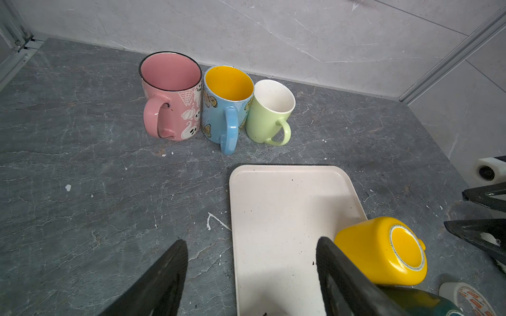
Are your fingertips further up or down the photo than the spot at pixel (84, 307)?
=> Up
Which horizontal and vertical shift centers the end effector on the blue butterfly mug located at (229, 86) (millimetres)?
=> 40 millimeters to the left, then 38 millimeters up
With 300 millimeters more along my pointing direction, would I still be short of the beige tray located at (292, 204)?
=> No
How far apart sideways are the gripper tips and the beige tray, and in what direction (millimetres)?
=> 78 millimeters to the right
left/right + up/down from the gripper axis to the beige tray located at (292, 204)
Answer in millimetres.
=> 78 millimeters to the right, then 147 millimeters down
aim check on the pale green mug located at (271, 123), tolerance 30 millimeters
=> No
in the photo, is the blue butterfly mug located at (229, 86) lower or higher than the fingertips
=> Higher
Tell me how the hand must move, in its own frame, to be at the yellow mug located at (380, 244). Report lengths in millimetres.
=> 172 millimeters to the right, then 123 millimeters down, then 94 millimeters forward
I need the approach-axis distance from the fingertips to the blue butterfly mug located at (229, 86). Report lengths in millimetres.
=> 287 millimeters
